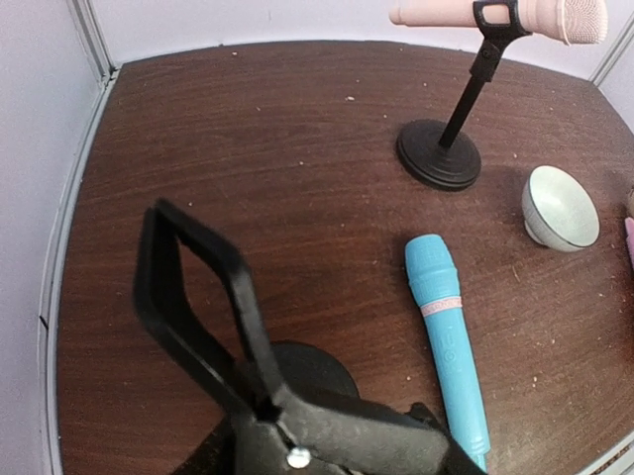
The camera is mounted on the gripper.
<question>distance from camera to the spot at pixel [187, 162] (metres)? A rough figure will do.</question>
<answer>0.35 m</answer>
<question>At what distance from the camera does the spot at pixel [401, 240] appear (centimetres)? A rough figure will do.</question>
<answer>33 cm</answer>
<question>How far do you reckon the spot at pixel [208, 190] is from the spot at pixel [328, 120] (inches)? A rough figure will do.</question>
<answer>7 in</answer>
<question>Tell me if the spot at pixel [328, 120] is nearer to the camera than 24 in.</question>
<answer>Yes</answer>
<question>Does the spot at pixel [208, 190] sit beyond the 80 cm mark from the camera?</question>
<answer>No</answer>
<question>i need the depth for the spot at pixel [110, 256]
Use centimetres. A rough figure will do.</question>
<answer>29 cm</answer>
